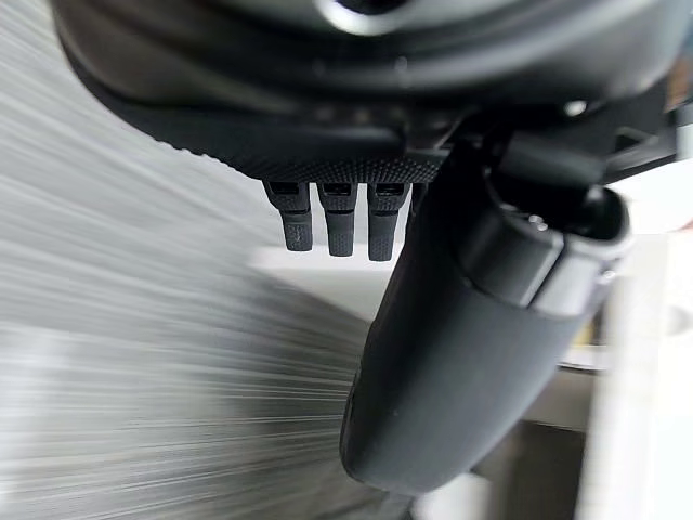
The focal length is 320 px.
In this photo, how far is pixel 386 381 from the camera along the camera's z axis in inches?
2.45

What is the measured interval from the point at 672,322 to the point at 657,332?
1.9cm

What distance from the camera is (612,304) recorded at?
15.58 inches

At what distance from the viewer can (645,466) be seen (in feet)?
1.074

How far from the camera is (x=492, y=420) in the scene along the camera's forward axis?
60 millimetres

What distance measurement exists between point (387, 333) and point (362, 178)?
0.037 meters

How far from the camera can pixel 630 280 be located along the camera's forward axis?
387 millimetres

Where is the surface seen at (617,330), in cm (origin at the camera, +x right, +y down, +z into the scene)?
(30.0, 6.5, 38.1)

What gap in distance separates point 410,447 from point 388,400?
0.49 inches

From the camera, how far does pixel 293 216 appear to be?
0.145 m

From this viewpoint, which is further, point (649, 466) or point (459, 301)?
point (649, 466)

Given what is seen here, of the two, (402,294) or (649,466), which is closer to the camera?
(402,294)

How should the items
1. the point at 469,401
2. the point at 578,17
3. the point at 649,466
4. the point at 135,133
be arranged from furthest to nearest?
the point at 135,133 → the point at 649,466 → the point at 469,401 → the point at 578,17

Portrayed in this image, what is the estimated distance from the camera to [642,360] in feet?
1.173

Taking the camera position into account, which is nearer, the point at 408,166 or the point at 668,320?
the point at 408,166

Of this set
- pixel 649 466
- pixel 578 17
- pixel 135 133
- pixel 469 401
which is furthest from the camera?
pixel 135 133

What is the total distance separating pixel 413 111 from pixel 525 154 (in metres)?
0.017

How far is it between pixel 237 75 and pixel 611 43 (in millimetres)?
48

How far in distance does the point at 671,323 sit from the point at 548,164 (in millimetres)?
447

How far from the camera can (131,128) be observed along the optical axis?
23.08 inches

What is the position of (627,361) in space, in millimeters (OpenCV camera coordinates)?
(297, 96, 363)

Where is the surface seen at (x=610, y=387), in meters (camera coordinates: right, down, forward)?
(0.281, 0.127, 0.368)

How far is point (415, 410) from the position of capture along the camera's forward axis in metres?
0.061
